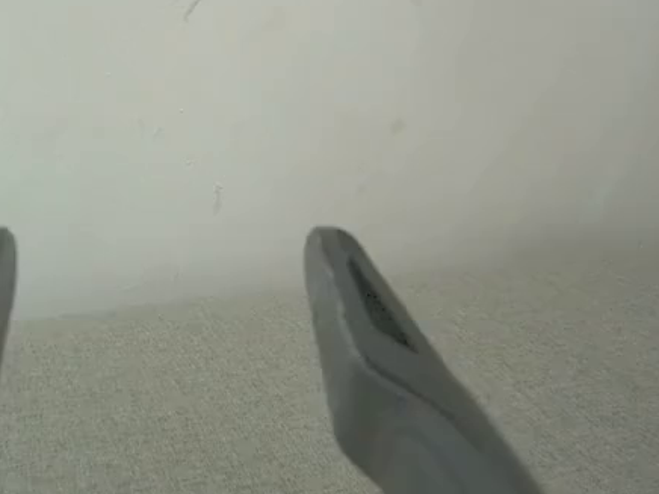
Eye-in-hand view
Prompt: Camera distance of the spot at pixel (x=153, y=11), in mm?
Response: 393 millimeters

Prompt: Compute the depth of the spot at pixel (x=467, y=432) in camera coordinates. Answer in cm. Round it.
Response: 8 centimeters

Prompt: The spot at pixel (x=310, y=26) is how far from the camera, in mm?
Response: 443 millimeters

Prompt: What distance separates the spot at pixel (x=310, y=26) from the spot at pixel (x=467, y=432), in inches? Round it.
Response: 16 inches

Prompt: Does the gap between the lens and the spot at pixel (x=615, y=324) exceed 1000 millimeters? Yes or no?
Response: no

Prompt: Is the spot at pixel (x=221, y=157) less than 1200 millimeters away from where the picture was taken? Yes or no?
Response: yes

